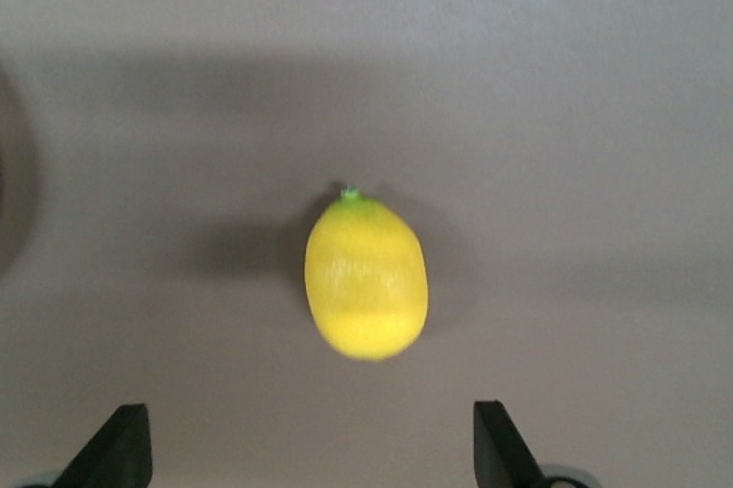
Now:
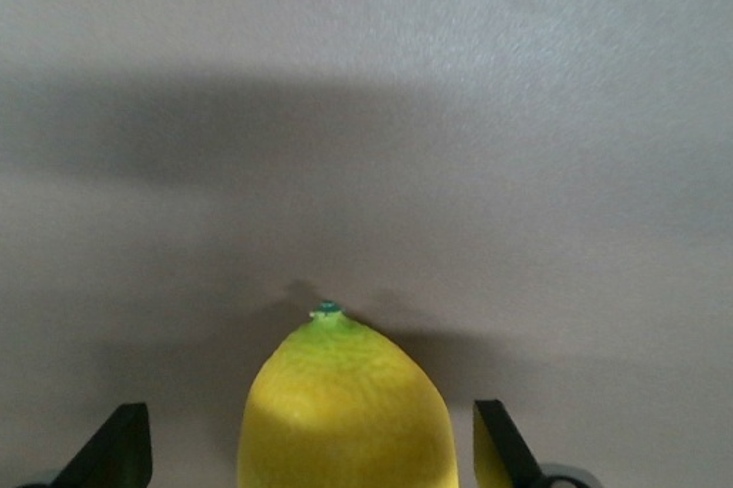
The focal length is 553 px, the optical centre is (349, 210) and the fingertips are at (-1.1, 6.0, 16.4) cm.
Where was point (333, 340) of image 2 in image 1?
[355, 205]
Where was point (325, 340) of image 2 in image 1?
[350, 205]
